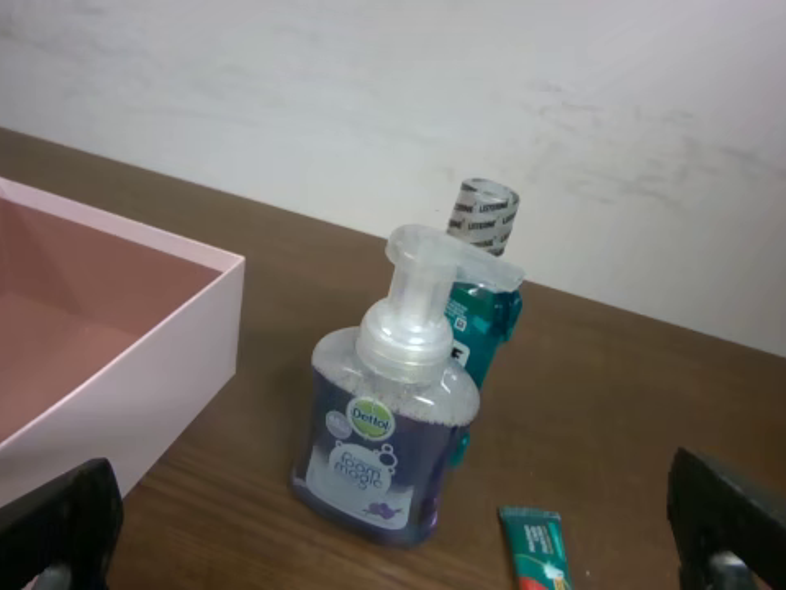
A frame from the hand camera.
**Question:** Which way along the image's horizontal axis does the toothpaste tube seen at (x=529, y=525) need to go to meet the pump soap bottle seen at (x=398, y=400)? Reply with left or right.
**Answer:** left

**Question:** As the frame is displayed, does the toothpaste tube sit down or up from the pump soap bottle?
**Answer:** down

